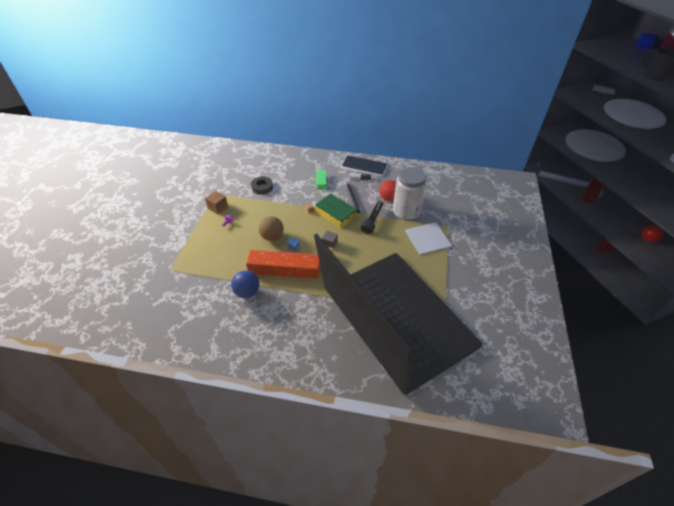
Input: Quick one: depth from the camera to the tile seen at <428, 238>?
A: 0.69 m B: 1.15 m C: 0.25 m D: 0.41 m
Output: B
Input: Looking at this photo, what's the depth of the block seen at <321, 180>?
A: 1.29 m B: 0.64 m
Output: A
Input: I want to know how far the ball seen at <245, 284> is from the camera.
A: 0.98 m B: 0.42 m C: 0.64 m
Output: A
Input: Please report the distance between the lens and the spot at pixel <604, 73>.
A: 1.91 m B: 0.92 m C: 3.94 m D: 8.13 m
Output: A
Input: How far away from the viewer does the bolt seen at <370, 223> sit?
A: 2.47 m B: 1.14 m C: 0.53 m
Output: B
